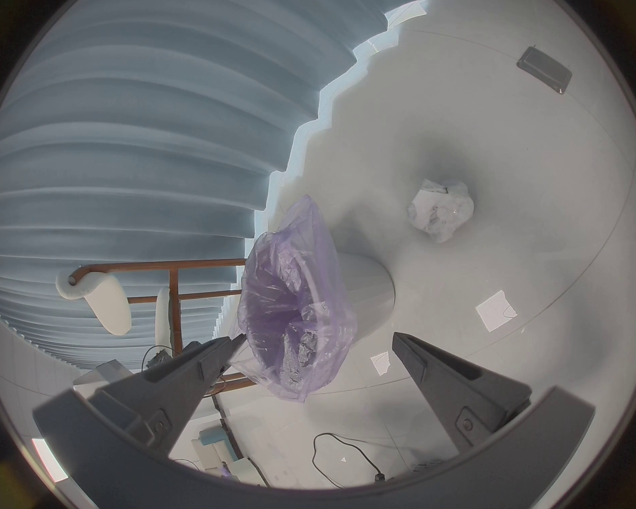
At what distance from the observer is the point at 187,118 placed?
346 mm

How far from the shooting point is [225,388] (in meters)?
0.381

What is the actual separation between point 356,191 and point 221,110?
48.9 cm

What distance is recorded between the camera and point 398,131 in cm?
33.1

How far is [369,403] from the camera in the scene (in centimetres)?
36.3

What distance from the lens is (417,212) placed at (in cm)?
24.5

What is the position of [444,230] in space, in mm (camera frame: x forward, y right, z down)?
(252, 212, -41)

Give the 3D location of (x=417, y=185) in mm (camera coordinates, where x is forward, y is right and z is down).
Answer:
(312, 203, -141)

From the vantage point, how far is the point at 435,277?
11.35 inches

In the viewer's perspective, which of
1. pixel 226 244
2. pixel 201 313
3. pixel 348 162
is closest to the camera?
pixel 348 162

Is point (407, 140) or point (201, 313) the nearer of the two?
point (407, 140)

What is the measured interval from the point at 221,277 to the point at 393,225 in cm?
100.0

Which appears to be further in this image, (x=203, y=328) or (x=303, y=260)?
(x=203, y=328)

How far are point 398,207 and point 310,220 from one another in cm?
24.5

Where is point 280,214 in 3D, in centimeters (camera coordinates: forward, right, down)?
(70.8, -15.7, -16.9)

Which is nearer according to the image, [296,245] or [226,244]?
[296,245]

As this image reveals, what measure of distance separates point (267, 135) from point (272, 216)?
13.21 inches

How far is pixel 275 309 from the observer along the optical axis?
28.0 centimetres

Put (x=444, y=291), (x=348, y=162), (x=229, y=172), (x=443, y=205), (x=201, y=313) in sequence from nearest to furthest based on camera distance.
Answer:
(x=443, y=205), (x=444, y=291), (x=348, y=162), (x=229, y=172), (x=201, y=313)

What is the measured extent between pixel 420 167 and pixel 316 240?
0.969 ft

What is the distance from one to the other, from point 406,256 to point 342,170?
0.297 meters

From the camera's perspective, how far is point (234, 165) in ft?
1.956

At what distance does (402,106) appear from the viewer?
1.039 ft
